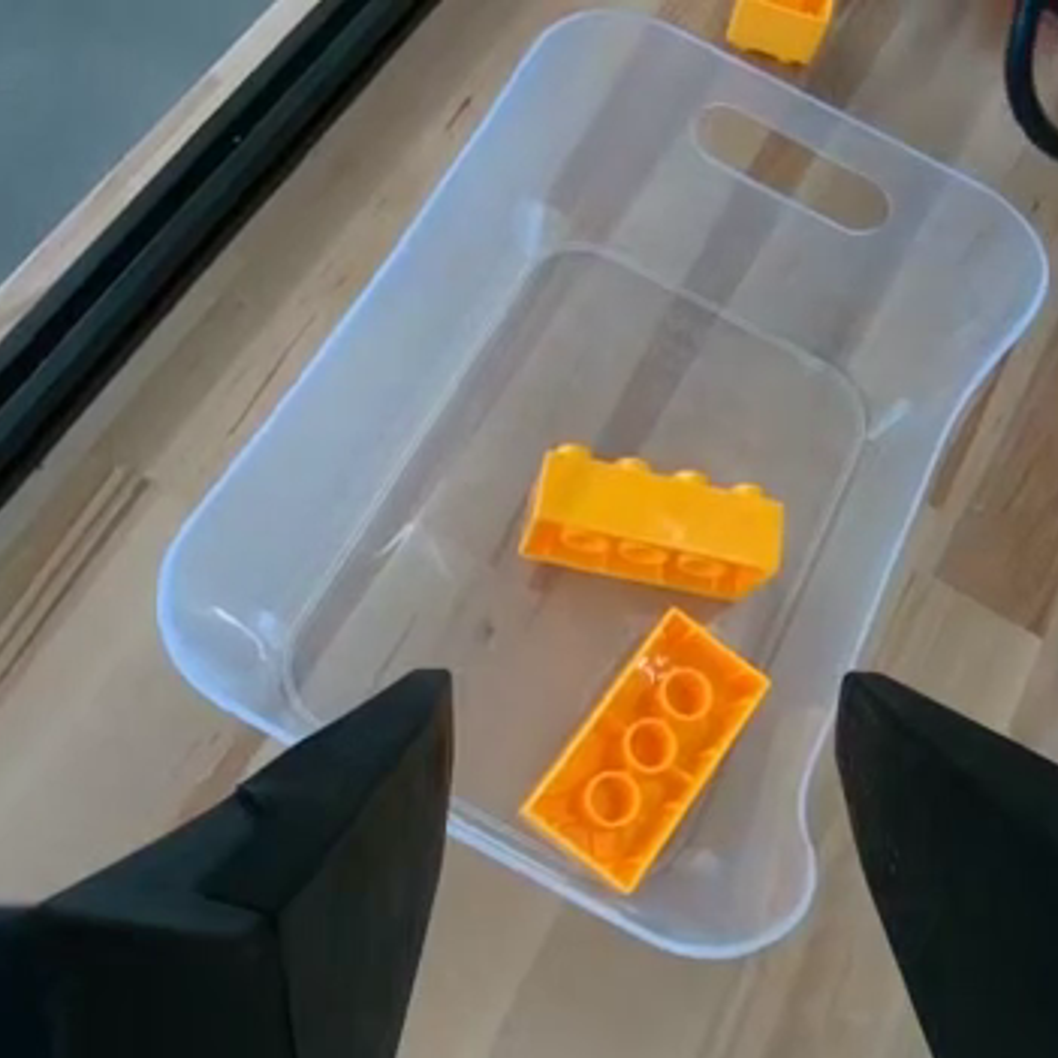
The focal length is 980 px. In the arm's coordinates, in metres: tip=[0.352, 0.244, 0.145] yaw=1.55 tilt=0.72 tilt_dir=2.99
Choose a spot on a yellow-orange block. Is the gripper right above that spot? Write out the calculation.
Yellow-orange block: at (622, 522)
Spot straight below the gripper: (553, 831)
Offset right in the picture ≈ 0.016 m
Offset up in the picture ≈ 0.075 m
Picture right, in the arm's axes = (cos(yaw), sin(yaw)) = (cos(1.55), sin(1.55)) = (0.021, 1.000)
Picture up, in the arm's axes = (-sin(yaw), cos(yaw)) = (-1.000, 0.021)
Move = offset right × picture right + offset up × picture up = 0.016 × (0.021, 1.000) + 0.075 × (-1.000, 0.021) = (-0.075, 0.018) m
Target = tip + move = (0.352, 0.244) + (-0.075, 0.018) = (0.277, 0.262) m
Distance to move = √((-0.075)² + 0.018²) = 0.077 m
Lined up (within 0.02 m)? 0.077 ≥ 0.02, so no
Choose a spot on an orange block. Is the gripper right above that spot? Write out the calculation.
Orange block: at (616, 794)
Spot straight below the gripper: (553, 831)
Offset right in the picture ≈ 0.016 m
Offset up in the picture ≈ 0.008 m
Picture right, in the arm's axes = (cos(yaw), sin(yaw)) = (cos(1.55), sin(1.55)) = (0.021, 1.000)
Picture up, in the arm's axes = (-sin(yaw), cos(yaw)) = (-1.000, 0.021)
Move = offset right × picture right + offset up × picture up = 0.016 × (0.021, 1.000) + 0.008 × (-1.000, 0.021) = (-0.008, 0.016) m
Target = tip + move = (0.352, 0.244) + (-0.008, 0.016) = (0.344, 0.260) m
Distance to move = √((-0.008)² + 0.016²) = 0.018 m
Lined up (within 0.02 m)? 0.018 < 0.02, so yes
